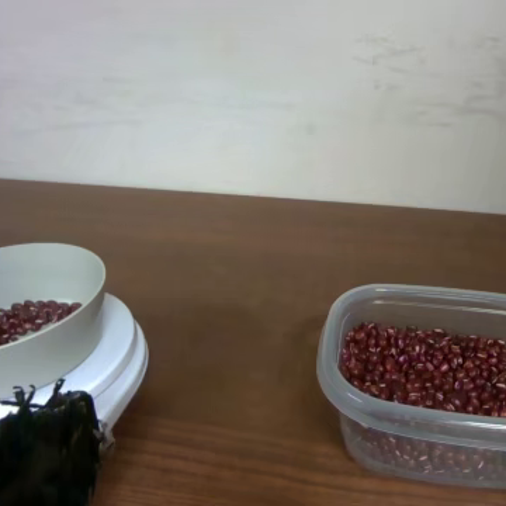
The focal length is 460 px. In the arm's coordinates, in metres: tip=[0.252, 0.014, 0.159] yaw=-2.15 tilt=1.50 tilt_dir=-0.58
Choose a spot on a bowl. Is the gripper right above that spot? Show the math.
Bowl: pixel (0, 276)
Where the gripper would land: below the image
Error right in the image ≈ -0.228 m
Error up in the image ≈ 0.202 m
Image right, in the arm's axes = (cos(yaw), sin(yaw)) = (cos(-2.15), sin(-2.15)) = (-0.547, -0.837)
Image up, in the arm's axes = (-sin(yaw), cos(yaw)) = (0.837, -0.547)
Move = error right * image right + error up * image up = -0.228 * (-0.547, -0.837) + 0.202 * (0.837, -0.547) = (0.294, 0.080) m
Goal = tip + move = (0.252, 0.014) + (0.294, 0.080) = (0.546, 0.094) m
Length of the move = sqrt(0.294^2 + 0.080^2) = 0.305 m
Lined up (within 0.02 m)? 0.305 >= 0.02, so no
